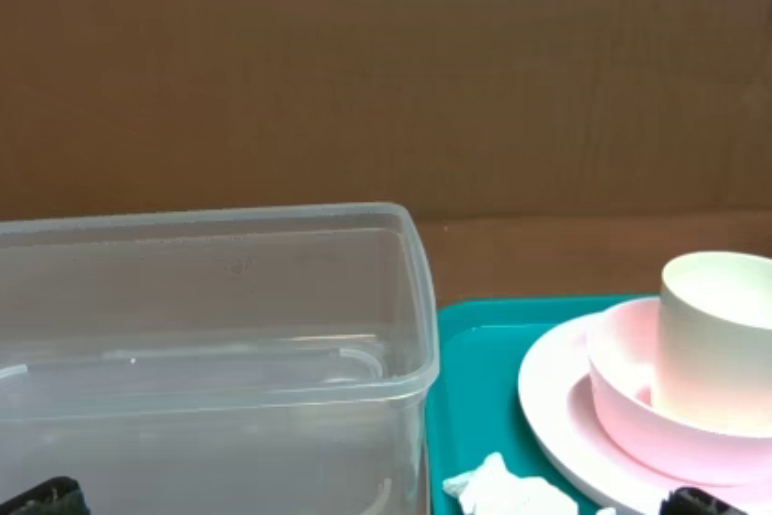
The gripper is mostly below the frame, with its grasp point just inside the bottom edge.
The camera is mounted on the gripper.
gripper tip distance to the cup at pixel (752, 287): 0.280 meters
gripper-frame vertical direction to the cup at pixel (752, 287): Down
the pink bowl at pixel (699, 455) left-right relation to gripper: Right
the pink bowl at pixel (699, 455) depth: 0.280 meters
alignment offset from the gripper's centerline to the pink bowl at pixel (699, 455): 0.153 meters right, 0.117 meters down
